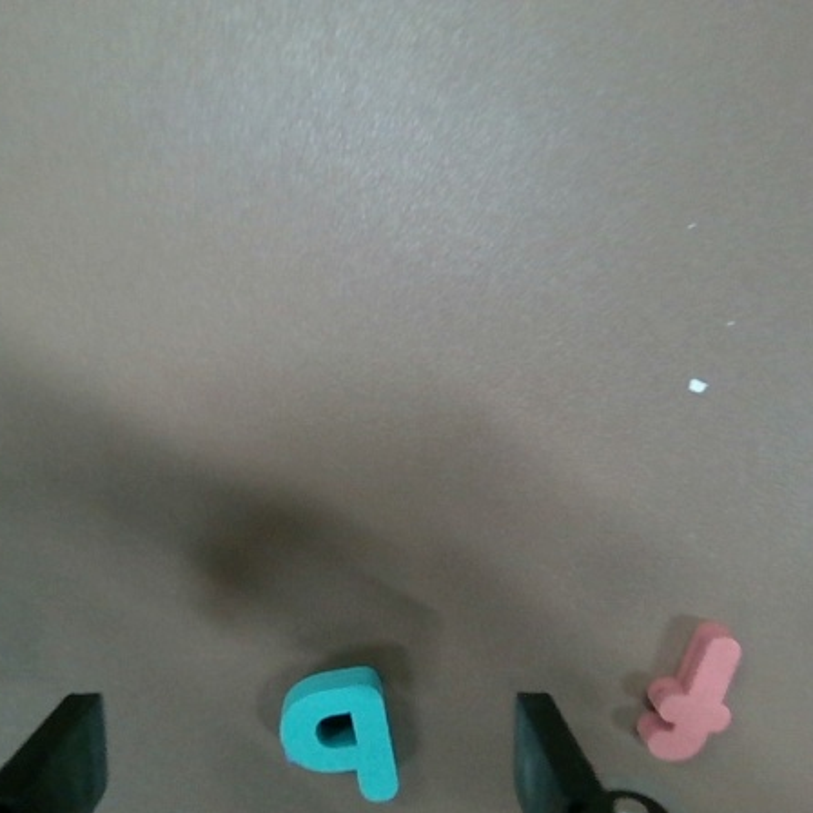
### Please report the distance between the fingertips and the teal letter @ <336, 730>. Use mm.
8 millimeters

